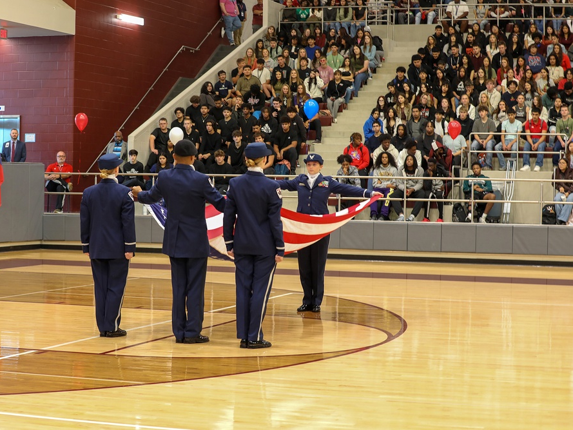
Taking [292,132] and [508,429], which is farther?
[292,132]

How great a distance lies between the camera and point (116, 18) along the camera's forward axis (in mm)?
22179

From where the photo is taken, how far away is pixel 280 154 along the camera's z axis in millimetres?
18124

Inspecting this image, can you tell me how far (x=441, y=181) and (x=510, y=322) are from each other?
7.51 m

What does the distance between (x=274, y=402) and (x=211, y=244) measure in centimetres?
406

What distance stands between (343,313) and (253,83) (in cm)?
1194

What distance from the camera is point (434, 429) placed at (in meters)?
5.05

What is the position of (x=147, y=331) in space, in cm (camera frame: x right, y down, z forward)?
(-144, 120, 858)

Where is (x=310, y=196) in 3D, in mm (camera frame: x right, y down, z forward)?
(300, -221, 10167)

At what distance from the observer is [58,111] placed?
20.9 metres

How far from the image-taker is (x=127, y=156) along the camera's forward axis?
19.6 metres

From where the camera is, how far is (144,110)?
23.3 meters

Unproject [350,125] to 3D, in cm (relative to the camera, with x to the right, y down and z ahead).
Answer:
(156, -218, 2026)

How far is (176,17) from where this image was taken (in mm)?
24581

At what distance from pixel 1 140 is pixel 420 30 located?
11931 millimetres

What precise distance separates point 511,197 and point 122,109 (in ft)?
36.0

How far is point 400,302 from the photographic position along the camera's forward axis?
35.5ft

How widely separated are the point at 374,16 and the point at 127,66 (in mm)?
7413

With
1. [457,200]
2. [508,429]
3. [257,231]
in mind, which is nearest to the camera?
[508,429]

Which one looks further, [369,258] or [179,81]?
[179,81]

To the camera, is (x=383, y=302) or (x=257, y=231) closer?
(x=257, y=231)

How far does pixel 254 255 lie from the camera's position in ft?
25.8

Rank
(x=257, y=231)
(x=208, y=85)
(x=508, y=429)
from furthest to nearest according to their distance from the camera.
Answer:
(x=208, y=85), (x=257, y=231), (x=508, y=429)
